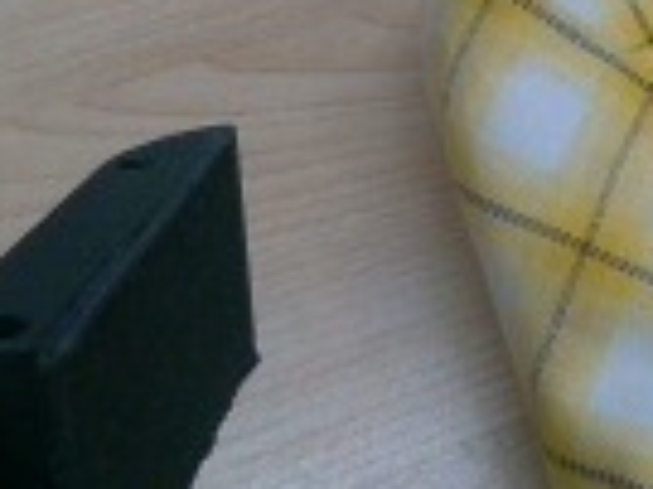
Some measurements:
Which sits closer to the camera, the spot at pixel 26,142 or the spot at pixel 452,113, in this frame?
=> The spot at pixel 452,113.
Estimate depth: the spot at pixel 205,409.
=> 95 mm.
Please give distance of the spot at pixel 26,142 from the spot at pixel 99,254.
=> 123 mm.
If I'm looking through this camera, how far away is the spot at pixel 99,254?
=> 80 mm.
Roughly how far is the spot at pixel 205,409 from the spot at pixel 452,113 in the actual scene?
=> 80 mm.
Need depth of the spot at pixel 292,399 from the camera.
=> 175 mm.
Depth estimate for the spot at pixel 2,157, please.
=> 196 mm.
Compute the depth of the spot at pixel 370,147 in camera coordinates.
=> 194 mm.
